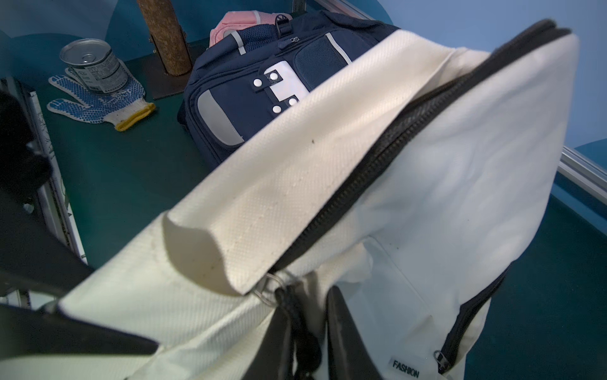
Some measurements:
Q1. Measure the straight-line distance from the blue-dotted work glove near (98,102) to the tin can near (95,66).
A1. 6.4 cm

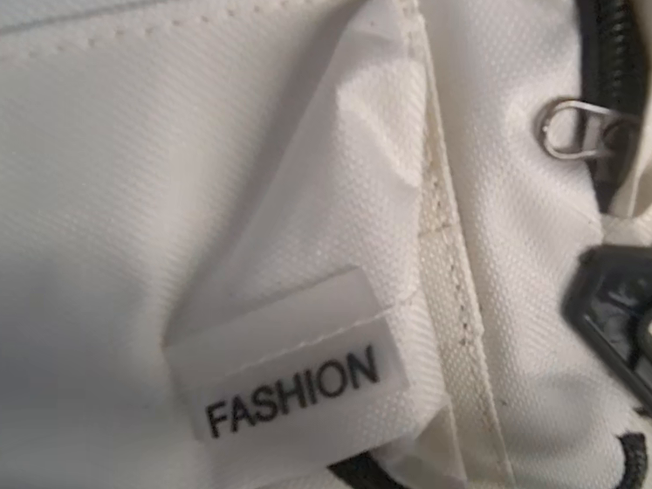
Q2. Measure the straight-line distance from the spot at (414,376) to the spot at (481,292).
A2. 1.8 cm

